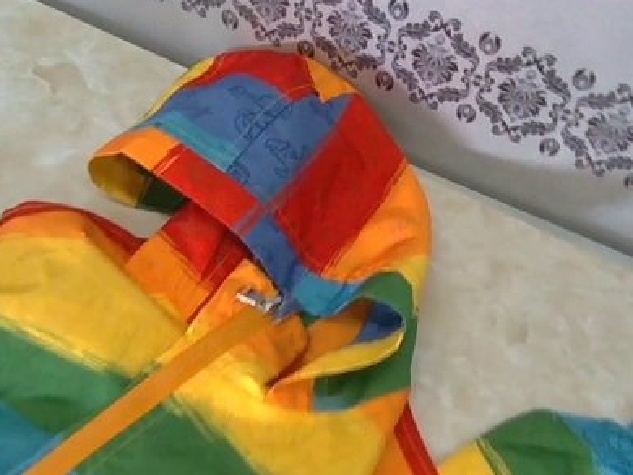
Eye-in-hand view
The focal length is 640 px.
Prompt: How far does the point at column 604, row 393 sit from the point at column 403, row 466? In millimeters, please. Roughly is fine. Number only.
Response: 135

Prompt: Is the point at column 411, row 219 nearer to the camera than the point at column 544, row 198, or the other way round?
Response: point at column 411, row 219

Prompt: Which is the more faraway one, the point at column 330, row 47 or the point at column 164, row 128?
Response: point at column 330, row 47

Prompt: What's the distance to the point at column 602, row 34 from the camera position? In millimeters, please. Roughly is fine. Number only.
Response: 347

Prompt: What depth does the camera see the point at column 403, row 466 at? In millimeters, please. Roughly is fine. Number only.
Response: 322

Prompt: Please report the distance between the lens and the point at column 604, row 393. In millimeters, please. Roughly is fine. Number only.
Response: 363

